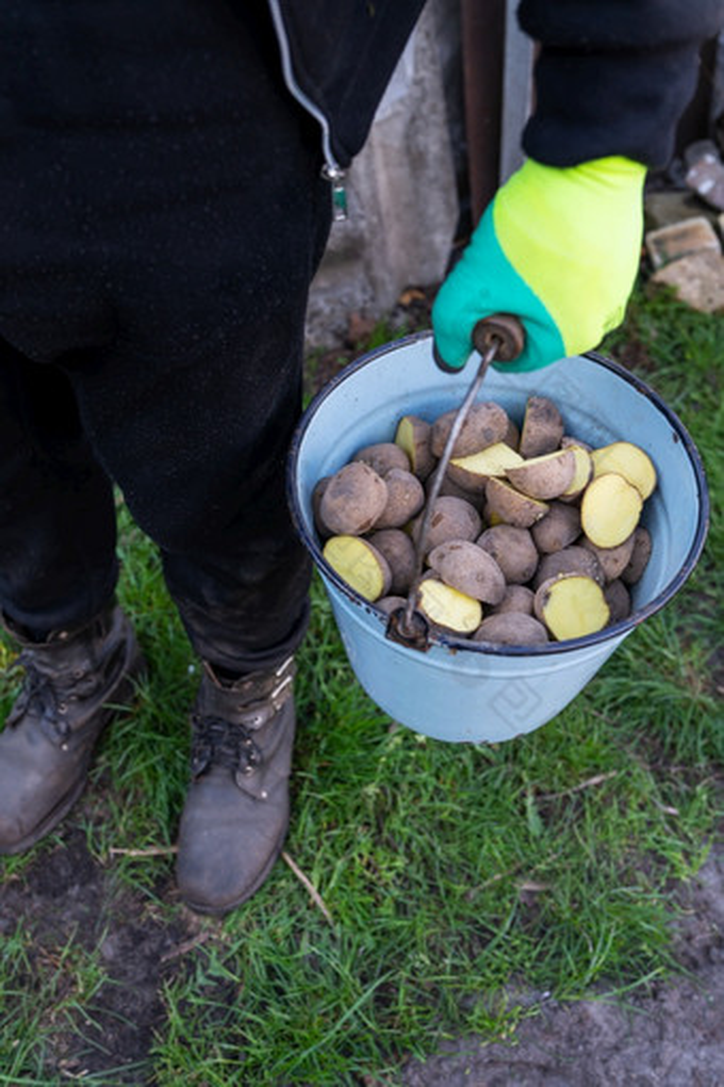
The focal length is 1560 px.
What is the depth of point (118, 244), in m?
0.925
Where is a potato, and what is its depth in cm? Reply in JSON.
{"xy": [469, 570], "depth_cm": 116.0}
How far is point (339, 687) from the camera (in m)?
1.431
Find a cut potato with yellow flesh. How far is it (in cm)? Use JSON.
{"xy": [610, 510], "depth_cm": 120.3}
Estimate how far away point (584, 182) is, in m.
0.969
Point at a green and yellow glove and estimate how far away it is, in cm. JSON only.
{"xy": [548, 261], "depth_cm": 99.7}
